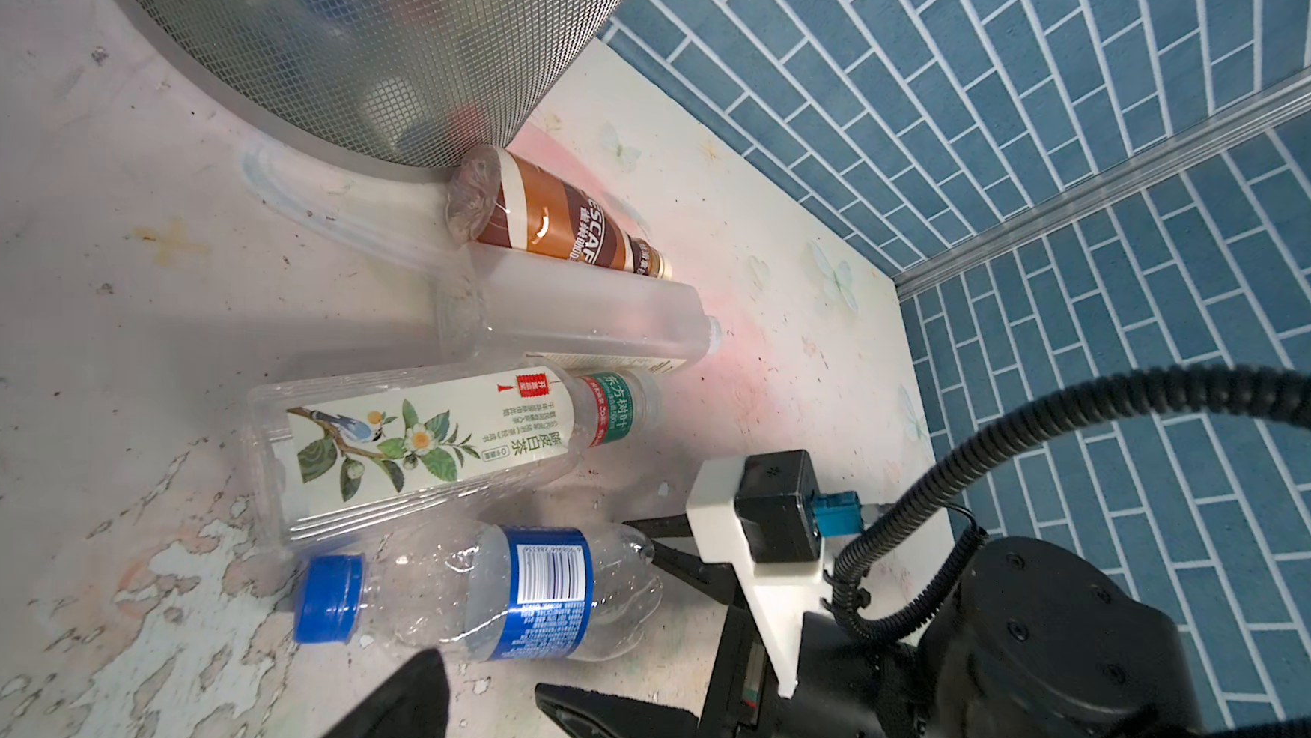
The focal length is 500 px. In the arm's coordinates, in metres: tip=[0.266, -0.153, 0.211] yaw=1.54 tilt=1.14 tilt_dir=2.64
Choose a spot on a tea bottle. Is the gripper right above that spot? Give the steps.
Tea bottle: pixel (427, 445)
Going straight down, the gripper lands at: (363, 667)
Error right in the picture ≈ -0.012 m, after correcting for the viewing angle (in raw pixels, the point is right of the landing spot)
Error up in the picture ≈ 0.077 m
Picture right, in the arm's axes = (cos(yaw), sin(yaw)) = (cos(1.54), sin(1.54)) = (0.031, 1.000)
Picture up, in the arm's axes = (-sin(yaw), cos(yaw)) = (-1.000, 0.031)
Move = error right × picture right + error up × picture up = -0.012 × (0.031, 1.000) + 0.077 × (-1.000, 0.031) = (-0.077, -0.010) m
Target = tip + move = (0.266, -0.153) + (-0.077, -0.010) = (0.189, -0.163) m
Length of the move = √((-0.077)² + (-0.010)²) = 0.078 m
Lined up (within 0.02 m)? 0.078 ≥ 0.02, so no
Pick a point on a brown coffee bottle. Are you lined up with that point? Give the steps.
Brown coffee bottle: pixel (560, 228)
Going straight down, the gripper lands at: (363, 667)
Error right in the picture ≈ 0.033 m
Error up in the picture ≈ 0.218 m
Picture right, in the arm's axes = (cos(yaw), sin(yaw)) = (cos(1.54), sin(1.54)) = (0.031, 1.000)
Picture up, in the arm's axes = (-sin(yaw), cos(yaw)) = (-1.000, 0.031)
Move = error right × picture right + error up × picture up = 0.033 × (0.031, 1.000) + 0.218 × (-1.000, 0.031) = (-0.217, 0.040) m
Target = tip + move = (0.266, -0.153) + (-0.217, 0.040) = (0.049, -0.113) m
Length of the move = √((-0.217)² + 0.040²) = 0.221 m
Lined up (within 0.02 m)? 0.221 ≥ 0.02, so no
